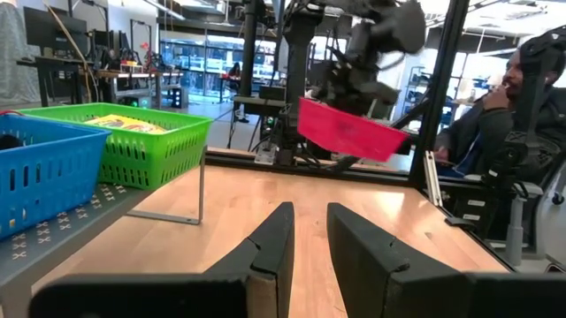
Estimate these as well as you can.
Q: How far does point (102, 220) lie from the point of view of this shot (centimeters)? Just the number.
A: 20.7
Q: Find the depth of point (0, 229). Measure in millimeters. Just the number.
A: 165
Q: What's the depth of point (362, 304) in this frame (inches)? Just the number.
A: 2.9
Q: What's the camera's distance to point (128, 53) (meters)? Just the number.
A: 4.027
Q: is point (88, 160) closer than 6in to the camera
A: No.
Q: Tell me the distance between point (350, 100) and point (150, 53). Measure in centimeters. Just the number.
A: 444.9
